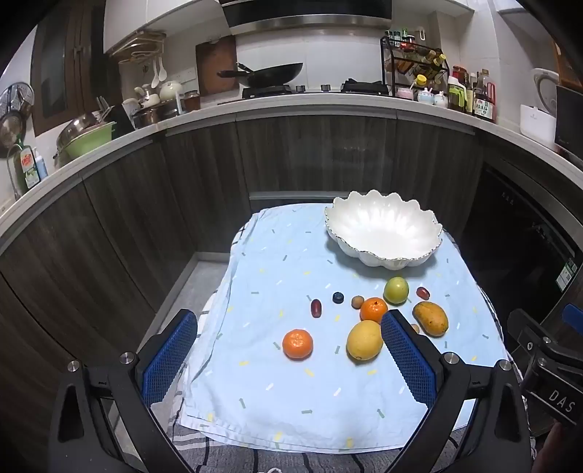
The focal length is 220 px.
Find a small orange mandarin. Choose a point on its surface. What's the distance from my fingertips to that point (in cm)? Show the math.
Where the fingertips would meet: at (288, 305), depth: about 13.1 cm
Small orange mandarin: at (298, 344), depth: about 30.1 cm
Ahead = object depth - fingertip depth = 30.1 - 13.1 = 17.0 cm
Right of the fingertips: about 1.4 cm
Down from the fingertips: about 10.4 cm
Straight-line distance = sqrt(ahead^2 + right^2 + down^2) = sqrt(17.0^2 + 1.4^2 + 10.4^2) = 20.0 cm
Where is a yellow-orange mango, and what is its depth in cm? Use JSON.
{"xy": [431, 318], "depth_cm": 30.3}
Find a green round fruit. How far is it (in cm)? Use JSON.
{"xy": [396, 290], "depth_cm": 35.8}
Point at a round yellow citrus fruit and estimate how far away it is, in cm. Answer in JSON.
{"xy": [364, 340], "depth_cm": 27.8}
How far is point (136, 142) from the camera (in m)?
0.659
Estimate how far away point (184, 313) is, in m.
0.095
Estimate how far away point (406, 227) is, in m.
0.536
